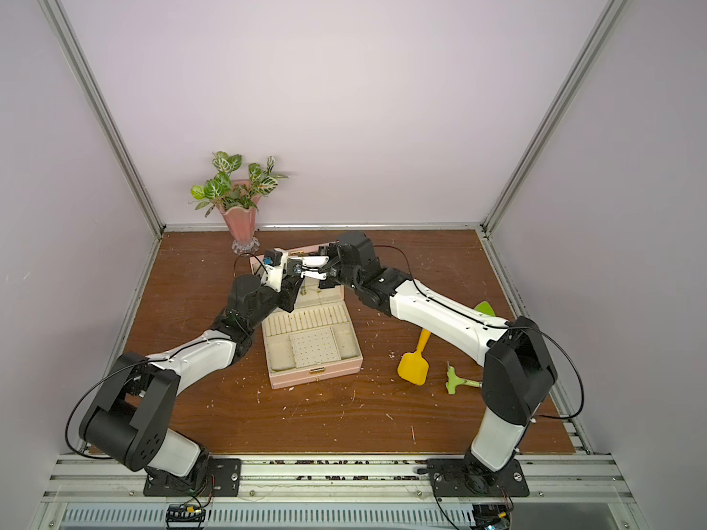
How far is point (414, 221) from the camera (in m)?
1.251
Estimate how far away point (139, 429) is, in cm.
43.8
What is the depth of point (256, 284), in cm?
68.3
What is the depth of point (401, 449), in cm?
78.9
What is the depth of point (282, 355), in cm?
88.9
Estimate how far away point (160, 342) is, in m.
0.967
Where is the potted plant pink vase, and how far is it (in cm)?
(237, 200), 103.4 cm
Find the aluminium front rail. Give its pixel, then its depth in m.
(270, 476), 0.769 m
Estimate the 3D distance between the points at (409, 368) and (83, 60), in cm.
110.1
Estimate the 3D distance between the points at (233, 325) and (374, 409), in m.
0.422
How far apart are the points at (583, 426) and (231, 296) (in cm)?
91.8
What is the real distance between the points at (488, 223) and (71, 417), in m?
1.289
